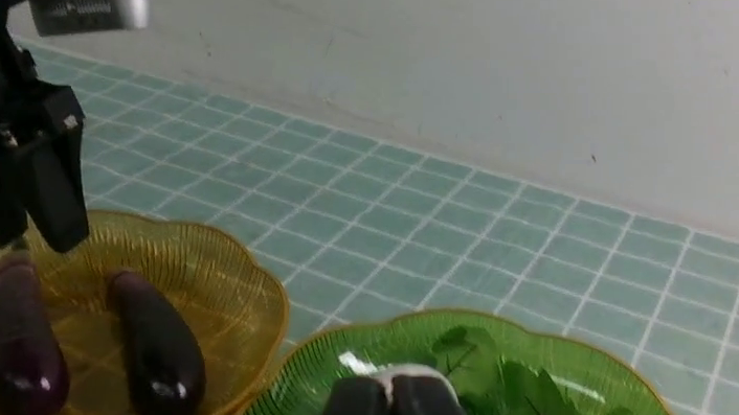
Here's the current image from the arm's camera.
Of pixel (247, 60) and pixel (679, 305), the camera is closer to pixel (679, 305).
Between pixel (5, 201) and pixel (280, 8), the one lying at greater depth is pixel (280, 8).
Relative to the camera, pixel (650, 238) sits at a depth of 76.5cm.
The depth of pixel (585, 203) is 80.9cm.
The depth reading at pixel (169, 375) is 52.3cm.
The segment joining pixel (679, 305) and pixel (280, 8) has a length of 45.3cm.
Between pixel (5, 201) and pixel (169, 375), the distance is 13.8cm.
